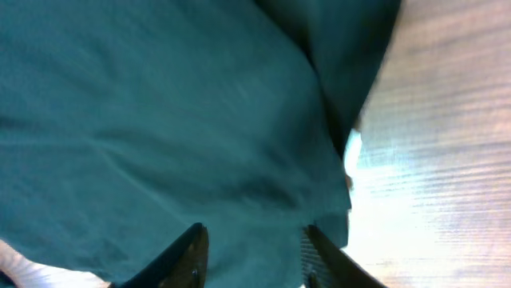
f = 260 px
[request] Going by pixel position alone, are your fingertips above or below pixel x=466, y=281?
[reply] above
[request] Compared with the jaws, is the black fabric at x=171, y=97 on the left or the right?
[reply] left
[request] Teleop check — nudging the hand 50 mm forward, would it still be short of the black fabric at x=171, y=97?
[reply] yep
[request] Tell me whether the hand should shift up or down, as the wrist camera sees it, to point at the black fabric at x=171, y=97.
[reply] up
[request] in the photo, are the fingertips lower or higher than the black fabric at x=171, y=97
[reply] lower
